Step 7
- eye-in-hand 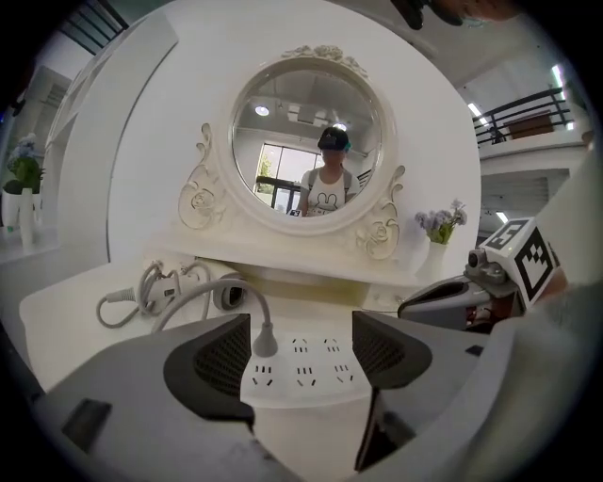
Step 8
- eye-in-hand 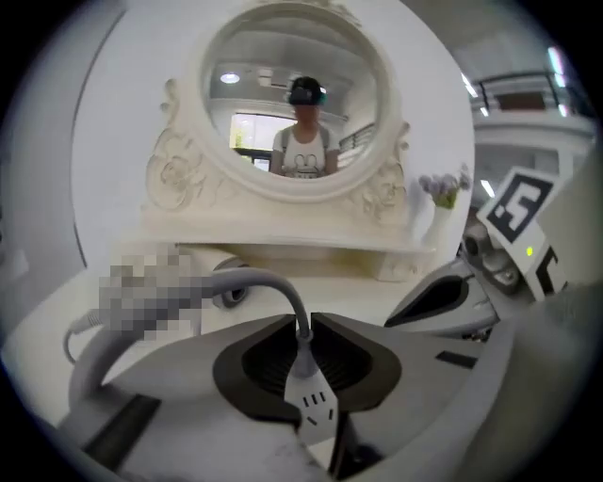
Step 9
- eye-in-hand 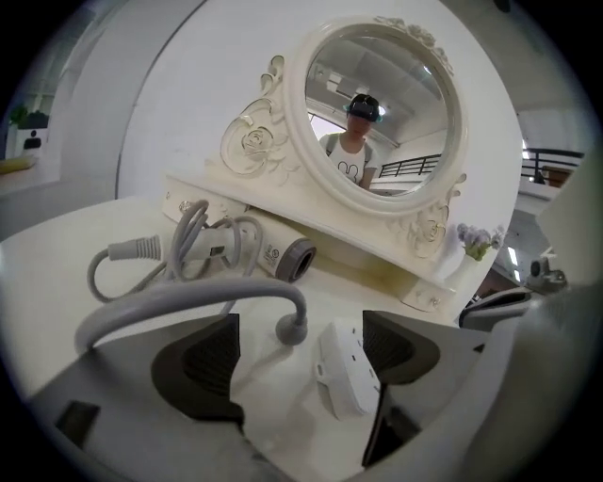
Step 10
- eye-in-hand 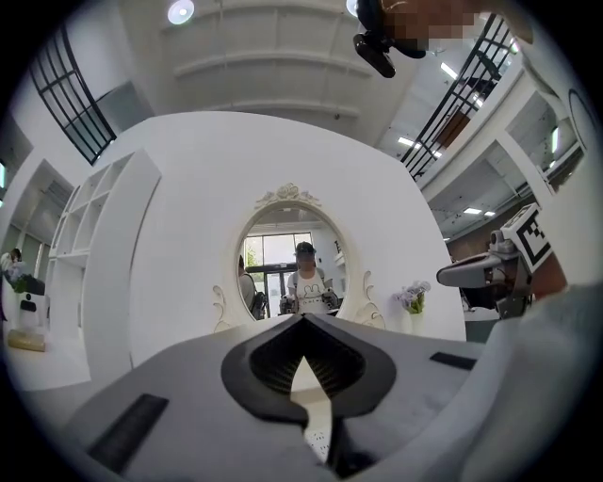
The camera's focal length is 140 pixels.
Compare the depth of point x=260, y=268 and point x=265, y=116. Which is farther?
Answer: point x=265, y=116
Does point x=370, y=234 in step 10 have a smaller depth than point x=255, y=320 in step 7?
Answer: no
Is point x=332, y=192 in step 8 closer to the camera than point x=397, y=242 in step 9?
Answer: yes
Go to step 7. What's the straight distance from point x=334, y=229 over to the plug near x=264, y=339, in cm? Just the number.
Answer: 30.5
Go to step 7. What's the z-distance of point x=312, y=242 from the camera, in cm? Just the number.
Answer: 38.4
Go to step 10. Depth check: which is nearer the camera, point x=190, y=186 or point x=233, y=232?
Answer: point x=233, y=232
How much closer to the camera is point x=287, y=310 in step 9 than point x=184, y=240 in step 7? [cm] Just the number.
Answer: 18.4
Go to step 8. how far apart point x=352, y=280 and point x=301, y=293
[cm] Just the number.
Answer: 12.3
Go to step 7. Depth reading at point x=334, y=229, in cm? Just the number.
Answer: 37.2
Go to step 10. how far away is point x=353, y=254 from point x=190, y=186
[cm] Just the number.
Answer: 93.6
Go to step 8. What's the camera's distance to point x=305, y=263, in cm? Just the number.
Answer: 33.8
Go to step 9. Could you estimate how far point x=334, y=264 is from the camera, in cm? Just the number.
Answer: 34.3
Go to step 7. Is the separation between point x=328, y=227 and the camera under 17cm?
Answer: no
